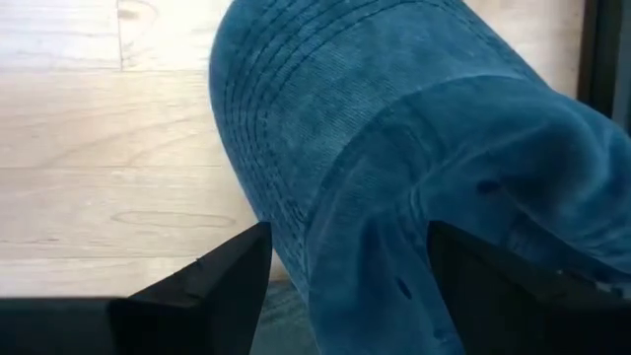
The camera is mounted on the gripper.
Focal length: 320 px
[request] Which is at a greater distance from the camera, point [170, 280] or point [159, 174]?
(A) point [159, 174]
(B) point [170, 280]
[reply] (A)
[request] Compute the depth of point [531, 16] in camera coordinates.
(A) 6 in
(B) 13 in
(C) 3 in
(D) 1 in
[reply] (A)
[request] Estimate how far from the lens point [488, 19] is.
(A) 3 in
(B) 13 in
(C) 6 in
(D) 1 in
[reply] (C)
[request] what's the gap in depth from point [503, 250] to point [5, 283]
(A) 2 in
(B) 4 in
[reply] (B)
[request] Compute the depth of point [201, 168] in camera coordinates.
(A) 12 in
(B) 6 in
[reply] (B)
